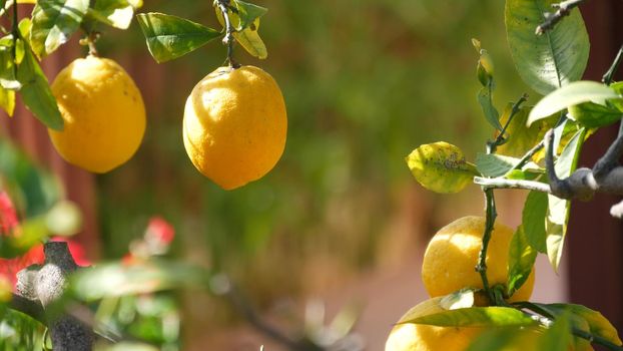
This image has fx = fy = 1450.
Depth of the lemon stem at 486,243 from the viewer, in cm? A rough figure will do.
98 cm

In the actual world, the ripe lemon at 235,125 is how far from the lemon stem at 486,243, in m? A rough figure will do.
0.19 m

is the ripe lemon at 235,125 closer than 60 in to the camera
Yes

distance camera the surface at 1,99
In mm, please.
1120 mm

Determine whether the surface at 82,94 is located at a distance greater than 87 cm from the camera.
Yes

